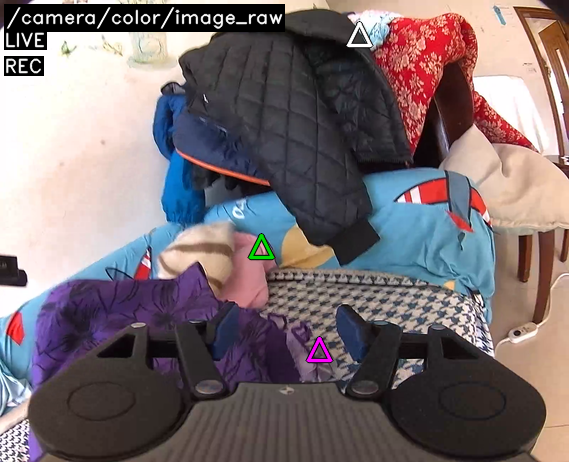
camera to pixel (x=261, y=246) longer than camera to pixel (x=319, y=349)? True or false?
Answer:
True
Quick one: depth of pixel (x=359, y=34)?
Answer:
Approximately 31.6 centimetres
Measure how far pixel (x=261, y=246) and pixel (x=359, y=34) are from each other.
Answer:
Approximately 43.9 centimetres
